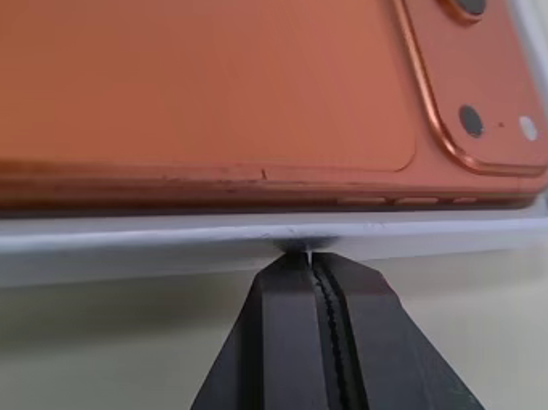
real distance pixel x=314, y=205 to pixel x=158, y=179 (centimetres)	3
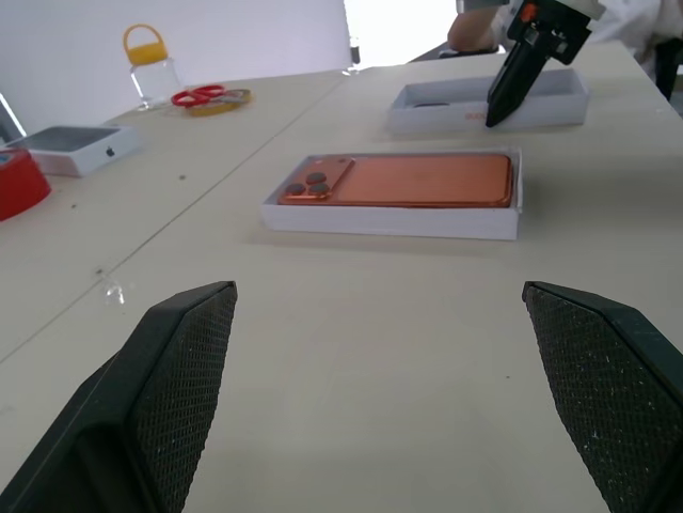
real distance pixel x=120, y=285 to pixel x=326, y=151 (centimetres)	23
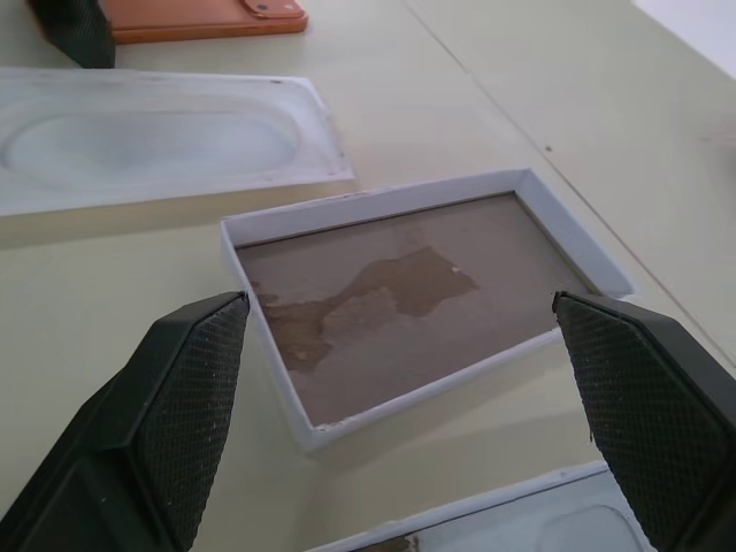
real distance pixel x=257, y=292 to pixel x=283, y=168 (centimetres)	8
